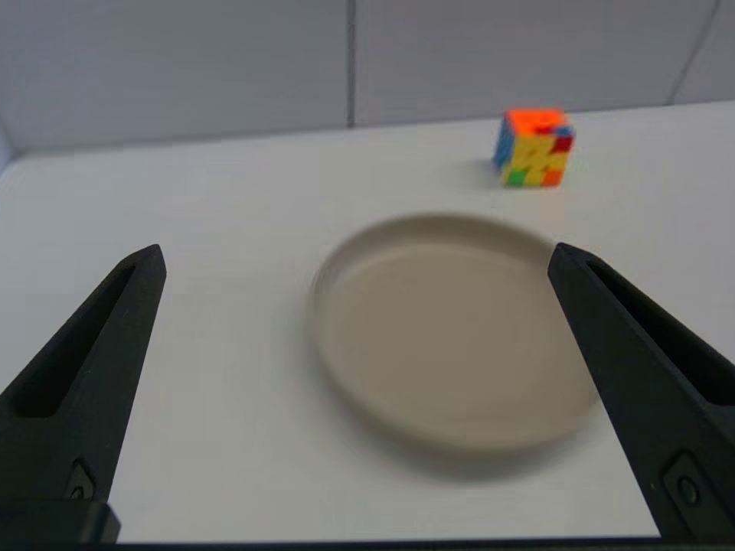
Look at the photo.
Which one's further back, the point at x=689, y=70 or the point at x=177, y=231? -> point at x=689, y=70
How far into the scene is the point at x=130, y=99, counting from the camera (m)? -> 0.531
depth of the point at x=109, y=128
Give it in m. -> 0.549
